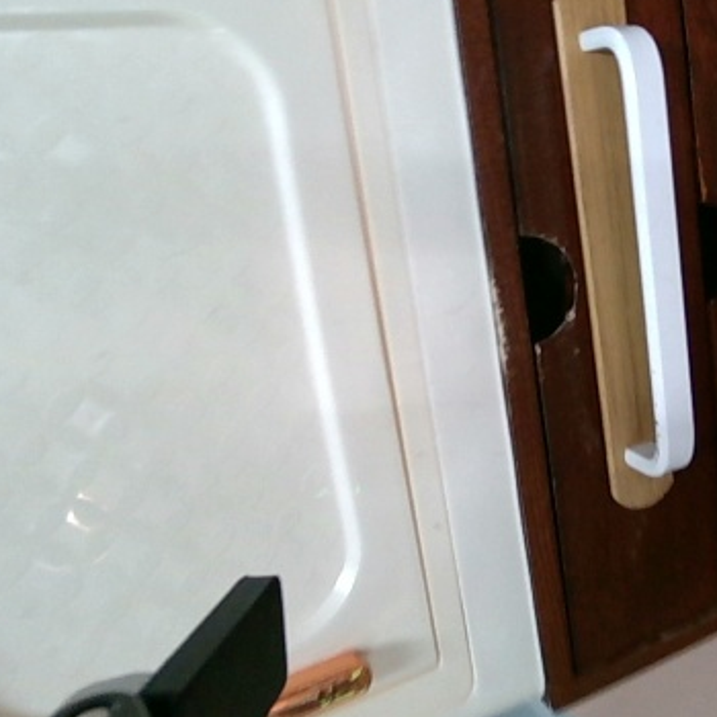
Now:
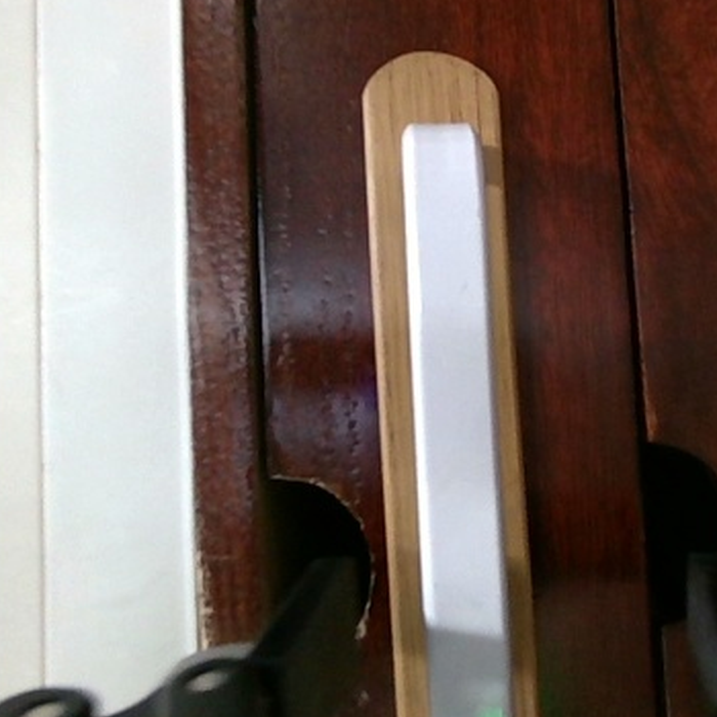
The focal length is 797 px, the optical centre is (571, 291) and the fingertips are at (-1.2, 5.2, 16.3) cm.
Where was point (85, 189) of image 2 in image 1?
[404, 67]
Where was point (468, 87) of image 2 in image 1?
out of view
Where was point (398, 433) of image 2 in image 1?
[590, 205]
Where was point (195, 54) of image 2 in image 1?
out of view
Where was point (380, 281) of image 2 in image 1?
[572, 118]
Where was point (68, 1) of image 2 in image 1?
out of view
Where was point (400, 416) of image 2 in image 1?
[590, 195]
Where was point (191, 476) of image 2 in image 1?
[483, 237]
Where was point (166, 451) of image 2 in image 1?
[468, 224]
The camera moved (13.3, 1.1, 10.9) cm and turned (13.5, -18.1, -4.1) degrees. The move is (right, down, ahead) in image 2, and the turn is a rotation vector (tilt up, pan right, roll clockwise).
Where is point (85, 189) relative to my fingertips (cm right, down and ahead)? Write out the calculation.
Same point in image 1: (404, 67)
Lens distortion: small
Without the rotation = (404, 67) rotated by (-13.5, 18.1, 4.1) degrees = (670, 261)
Parallax in x = 670 - 85 = 585 px
Pixels from centre = 670 - 571 = 99 px
Depth = (focal length · move right - pixels from centre · move ahead) / parallax = (797 · 13.3 - 99 · 10.9) / 585 = (10600.1 - 1079.1) / 585 = 9521 / 585 = 16.3 cm
Right of the camera ≈ -10.1 cm
Down from the camera ≈ -2.1 cm
From the fingertips = (right, down, depth) - fingertips = (-10.1, -2.1, 16.3) - (-1.2, 5.2, 16.3) = (-8.9, -7.3, 0.0) cm
Between the fingers? no
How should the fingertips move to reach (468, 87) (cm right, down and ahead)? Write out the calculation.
Same point in image 1: out of view, so can't triangulate
Estimated depth ≈ 17.3 cm
Right of the camera = (x - centre x) · depth / focal length = (468 - 571) · 17.3 / 797 = -2.2 cm
Down from the camera = (y - centre y) · depth / focal length = (87 - 291) · 17.3 / 797 = -4.4 cm
From the fingertips = (right, down, depth) - fingertips = (-2.2, -4.4, 17.3) - (-1.2, 5.2, 16.3) = (-1.0, -9.6, 1.0) cm
Between the fingers? no
